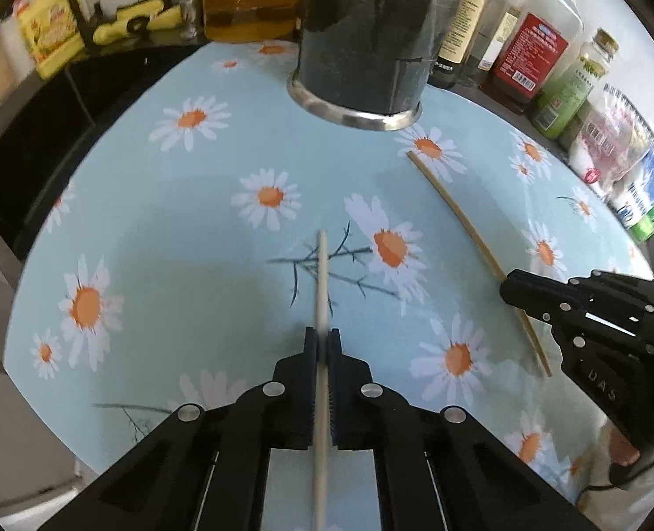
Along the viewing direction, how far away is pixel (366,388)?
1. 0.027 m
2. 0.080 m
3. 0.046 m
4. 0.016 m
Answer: 2
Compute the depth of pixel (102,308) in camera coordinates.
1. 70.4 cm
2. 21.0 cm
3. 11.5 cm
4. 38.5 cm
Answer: 3
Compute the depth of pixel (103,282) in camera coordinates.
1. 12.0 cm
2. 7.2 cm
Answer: 1
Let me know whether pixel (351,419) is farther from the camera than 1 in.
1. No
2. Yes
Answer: 2
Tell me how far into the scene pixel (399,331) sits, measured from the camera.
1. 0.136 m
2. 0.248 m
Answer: 1
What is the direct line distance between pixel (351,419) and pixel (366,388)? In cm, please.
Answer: 1.3 cm
